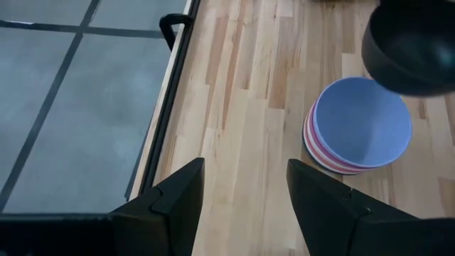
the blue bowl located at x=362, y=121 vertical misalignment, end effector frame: down: 3.0 inches
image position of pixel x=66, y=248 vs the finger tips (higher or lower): lower
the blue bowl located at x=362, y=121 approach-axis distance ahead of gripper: 12.3 inches
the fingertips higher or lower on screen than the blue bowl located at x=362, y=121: lower
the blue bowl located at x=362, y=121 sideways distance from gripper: right: 9.4 inches
